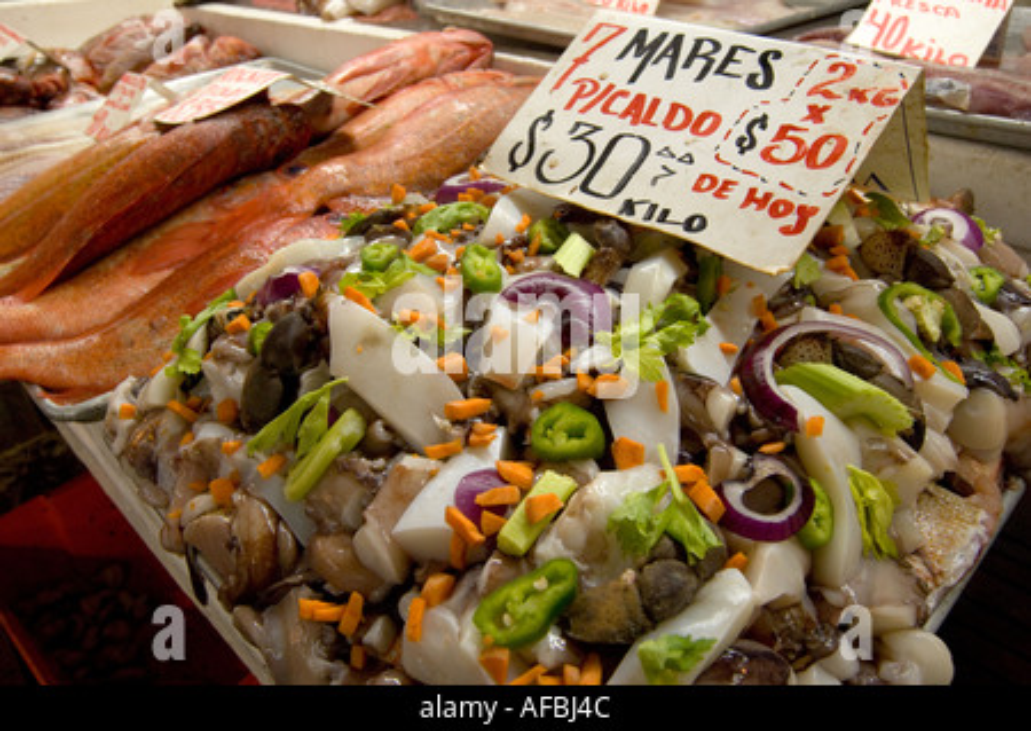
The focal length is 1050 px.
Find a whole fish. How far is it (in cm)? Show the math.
Location: (418, 145)
Edges: (285, 205), (537, 81)
Apparent size = √((537 - 285)² + (205 - 81)²) = 281 px
Actual size ≈ 21.0 cm
Depth = focal length × actual size / apparent size = 1050 × 21.0 / 281 = 78.5 cm
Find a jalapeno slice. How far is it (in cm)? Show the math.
Location: (528, 603)
Edges: (482, 633), (576, 571)
Apparent size = √((576 - 482)² + (633 - 571)²) = 113 px
Actual size ≈ 4.0 cm
Depth = focal length × actual size / apparent size = 1050 × 4.0 / 113 = 37.2 cm
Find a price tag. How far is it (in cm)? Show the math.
Location: (709, 131)
Edges: (507, 127), (924, 159)
Apparent size = √((924 - 507)² + (159 - 127)²) = 418 px
Actual size ≈ 19.6 cm
Depth = focal length × actual size / apparent size = 1050 × 19.6 / 418 = 49.2 cm
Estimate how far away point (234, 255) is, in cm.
68.2
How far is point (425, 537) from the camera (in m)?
0.404
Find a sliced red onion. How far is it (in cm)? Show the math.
Location: (780, 340)
Edges: (741, 383), (892, 344)
Apparent size = √((892 - 741)² + (383 - 344)²) = 156 px
Actual size ≈ 6.6 cm
Depth = focal length × actual size / apparent size = 1050 × 6.6 / 156 = 44.4 cm
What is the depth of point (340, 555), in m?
0.420
